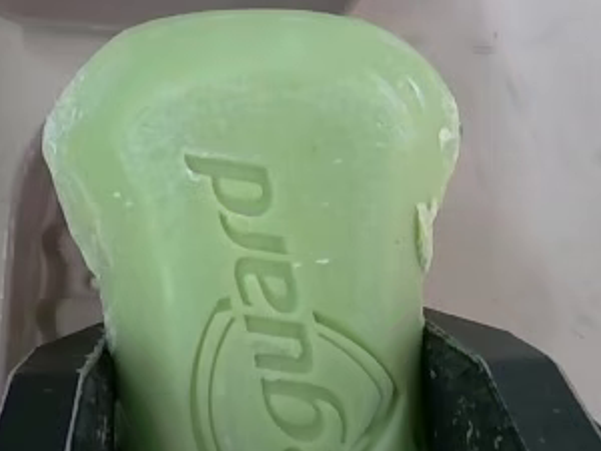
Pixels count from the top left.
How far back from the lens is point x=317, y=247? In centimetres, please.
9 cm or so.

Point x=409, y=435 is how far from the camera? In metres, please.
Roughly 0.08 m from the viewpoint.

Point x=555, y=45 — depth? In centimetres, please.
That's 16 cm.

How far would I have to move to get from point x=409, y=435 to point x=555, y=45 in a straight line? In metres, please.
0.10 m or so.

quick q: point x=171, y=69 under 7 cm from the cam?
nope

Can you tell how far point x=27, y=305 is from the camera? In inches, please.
The depth is 4 in.

